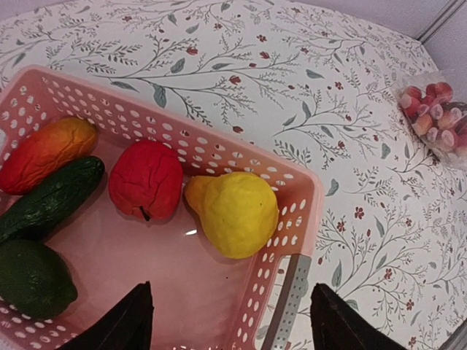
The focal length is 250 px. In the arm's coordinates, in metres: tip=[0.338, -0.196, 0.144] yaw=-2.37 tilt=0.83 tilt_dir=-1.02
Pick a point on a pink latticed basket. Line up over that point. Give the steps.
Pink latticed basket: at (292, 220)
Spot straight below the gripper: (198, 276)
Offset right in the picture ≈ 0.069 m
Offset up in the picture ≈ 0.048 m
Picture right, in the arm's axes = (cos(yaw), sin(yaw)) = (cos(-2.37), sin(-2.37)) = (-0.717, -0.697)
Picture up, in the arm's axes = (-sin(yaw), cos(yaw)) = (0.697, -0.717)
Move = offset right × picture right + offset up × picture up = 0.069 × (-0.717, -0.697) + 0.048 × (0.697, -0.717) = (-0.016, -0.083) m
Goal = tip + move = (0.338, -0.196) + (-0.016, -0.083) = (0.322, -0.279) m
Distance to move = √((-0.016)² + (-0.083)²) = 0.085 m
Lined up before the move (within 0.02 m)? 0.085 ≥ 0.02, so no
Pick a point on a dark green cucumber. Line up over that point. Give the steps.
Dark green cucumber: at (47, 200)
Spot straight below the gripper: (198, 276)
Offset right in the picture ≈ -0.141 m
Offset up in the picture ≈ 0.053 m
Picture right, in the arm's axes = (cos(yaw), sin(yaw)) = (cos(-2.37), sin(-2.37)) = (-0.717, -0.697)
Picture up, in the arm's axes = (-sin(yaw), cos(yaw)) = (0.697, -0.717)
Move = offset right × picture right + offset up × picture up = -0.141 × (-0.717, -0.697) + 0.053 × (0.697, -0.717) = (0.138, 0.060) m
Goal = tip + move = (0.338, -0.196) + (0.138, 0.060) = (0.476, -0.136) m
Distance to move = √(0.138² + 0.060²) = 0.150 m
Lined up before the move (within 0.02 m)? 0.150 ≥ 0.02, so no
